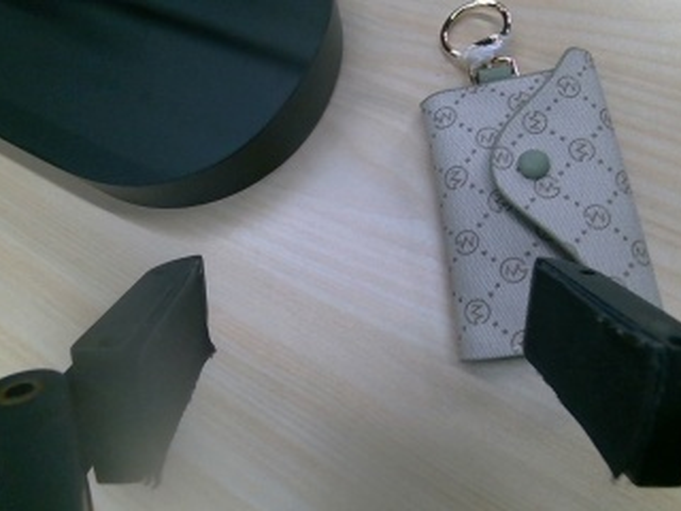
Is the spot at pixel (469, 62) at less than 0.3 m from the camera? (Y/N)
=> Y.
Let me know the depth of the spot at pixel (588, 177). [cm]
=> 15.6 cm.
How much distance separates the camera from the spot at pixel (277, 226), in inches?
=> 7.7 in.
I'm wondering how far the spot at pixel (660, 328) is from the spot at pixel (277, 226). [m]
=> 0.147 m.
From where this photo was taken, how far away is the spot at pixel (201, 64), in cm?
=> 21.7 cm.
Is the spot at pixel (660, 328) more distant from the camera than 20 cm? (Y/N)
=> N.
